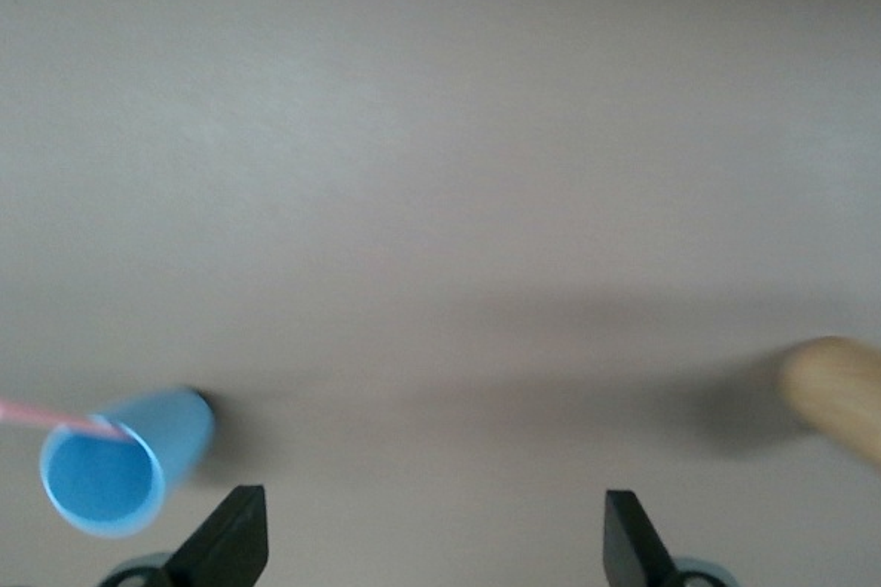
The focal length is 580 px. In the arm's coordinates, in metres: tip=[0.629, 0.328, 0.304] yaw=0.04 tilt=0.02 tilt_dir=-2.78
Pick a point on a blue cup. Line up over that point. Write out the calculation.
Blue cup: pixel (119, 464)
Spot straight below the gripper: (469, 321)
Gap right in the image ≈ -0.262 m
Gap up in the image ≈ -0.098 m
Image right, in the arm's axes = (cos(yaw), sin(yaw)) = (cos(0.04), sin(0.04)) = (0.999, 0.040)
Image up, in the arm's axes = (-sin(yaw), cos(yaw)) = (-0.040, 0.999)
Move = gap right · image right + gap up · image up = -0.262 · (0.999, 0.040) + (-0.098) · (-0.040, 0.999) = (-0.258, -0.108) m
Target = tip + move = (0.629, 0.328) + (-0.258, -0.108) = (0.371, 0.220) m
Distance to move = √((-0.258)² + (-0.108)²) = 0.280 m
Already lined up (within 0.02 m)? 0.280 ≥ 0.02, so no
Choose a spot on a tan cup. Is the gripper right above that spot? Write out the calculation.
Tan cup: pixel (875, 412)
Spot straight below the gripper: (469, 321)
Gap right in the image ≈ 0.271 m
Gap up in the image ≈ -0.047 m
Image right, in the arm's axes = (cos(yaw), sin(yaw)) = (cos(0.04), sin(0.04)) = (0.999, 0.040)
Image up, in the arm's axes = (-sin(yaw), cos(yaw)) = (-0.040, 0.999)
Move = gap right · image right + gap up · image up = 0.271 · (0.999, 0.040) + (-0.047) · (-0.040, 0.999) = (0.273, -0.036) m
Target = tip + move = (0.629, 0.328) + (0.273, -0.036) = (0.902, 0.292) m
Distance to move = √(0.273² + (-0.036)²) = 0.275 m
Lined up (within 0.02 m)? 0.275 ≥ 0.02, so no
